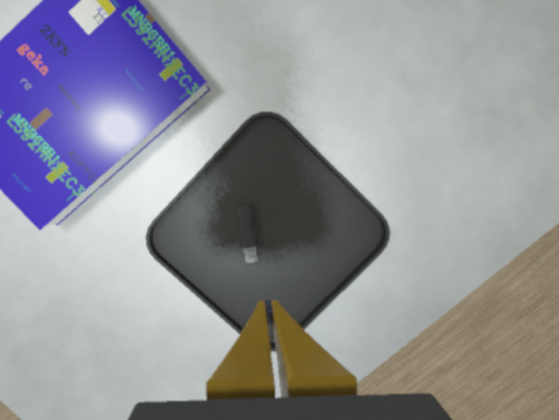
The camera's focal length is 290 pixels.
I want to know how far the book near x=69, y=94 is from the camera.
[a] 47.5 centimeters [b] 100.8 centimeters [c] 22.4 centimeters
c
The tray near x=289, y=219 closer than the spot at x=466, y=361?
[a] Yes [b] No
a
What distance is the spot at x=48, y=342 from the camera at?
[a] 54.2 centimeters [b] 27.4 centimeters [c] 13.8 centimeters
b
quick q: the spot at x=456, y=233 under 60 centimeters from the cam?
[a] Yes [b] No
a
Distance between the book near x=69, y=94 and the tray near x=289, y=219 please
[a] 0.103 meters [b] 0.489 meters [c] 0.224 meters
c
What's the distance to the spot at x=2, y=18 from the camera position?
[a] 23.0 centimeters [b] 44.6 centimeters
a
